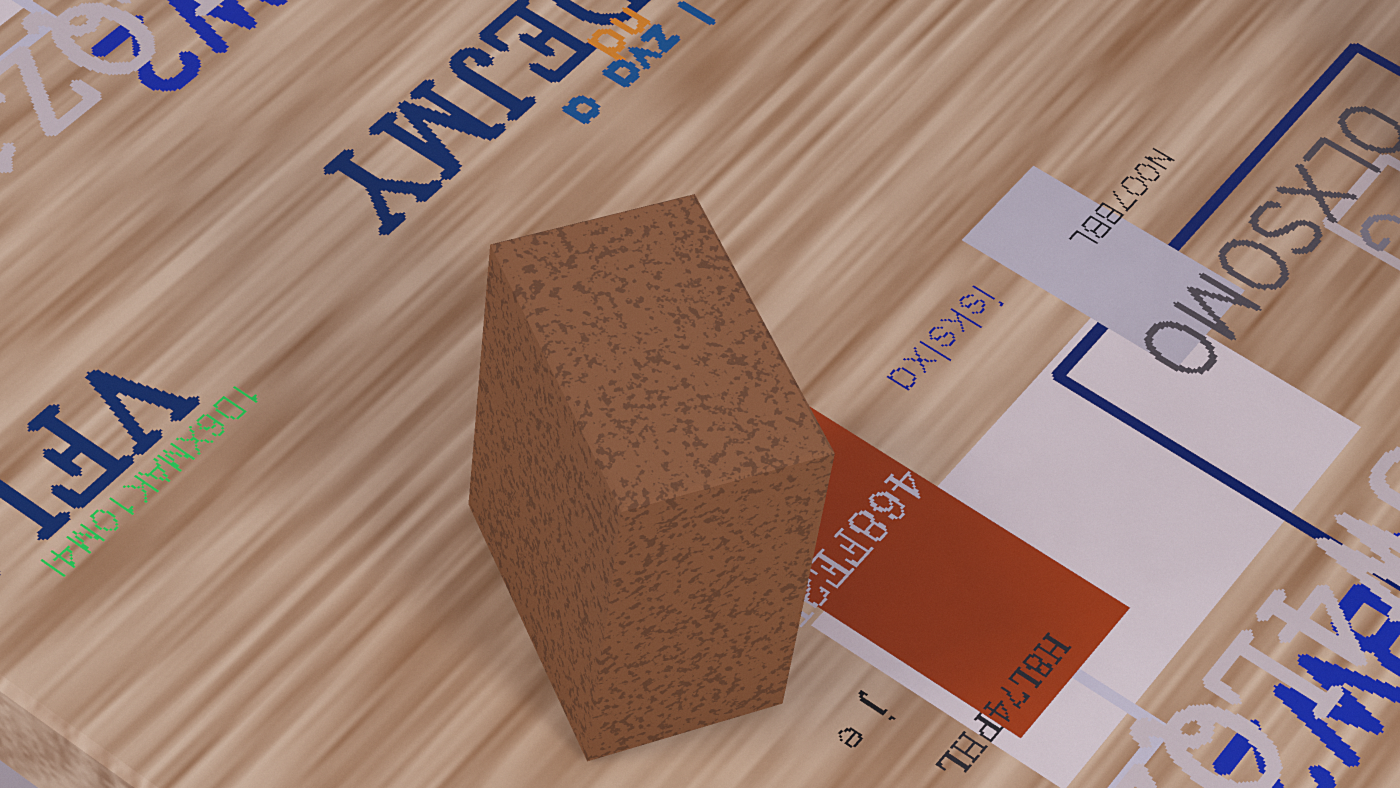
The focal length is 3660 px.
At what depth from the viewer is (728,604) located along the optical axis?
683mm

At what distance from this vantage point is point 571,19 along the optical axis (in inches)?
32.79

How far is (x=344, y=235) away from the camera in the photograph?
30.93 inches

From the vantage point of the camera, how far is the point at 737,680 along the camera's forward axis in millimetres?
706

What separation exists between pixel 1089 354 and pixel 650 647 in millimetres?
149

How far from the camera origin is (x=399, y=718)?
2.328 feet

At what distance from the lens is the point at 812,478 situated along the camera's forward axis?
0.661 m

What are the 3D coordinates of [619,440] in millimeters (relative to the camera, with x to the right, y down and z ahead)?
(-14, 8, 654)

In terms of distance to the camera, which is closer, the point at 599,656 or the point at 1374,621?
the point at 599,656

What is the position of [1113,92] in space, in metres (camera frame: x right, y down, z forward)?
(0.094, -0.069, 0.836)

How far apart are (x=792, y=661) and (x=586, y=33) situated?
17.6 centimetres

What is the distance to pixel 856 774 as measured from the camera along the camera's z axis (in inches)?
28.03

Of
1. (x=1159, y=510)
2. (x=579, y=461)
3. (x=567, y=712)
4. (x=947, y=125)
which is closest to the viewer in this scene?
(x=579, y=461)

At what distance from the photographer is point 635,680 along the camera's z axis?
69.1cm

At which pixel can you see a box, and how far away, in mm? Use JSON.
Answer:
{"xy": [644, 474], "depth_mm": 649}

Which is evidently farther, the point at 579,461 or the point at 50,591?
the point at 50,591

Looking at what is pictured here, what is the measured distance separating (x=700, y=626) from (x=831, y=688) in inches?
1.94

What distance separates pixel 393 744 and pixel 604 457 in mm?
89
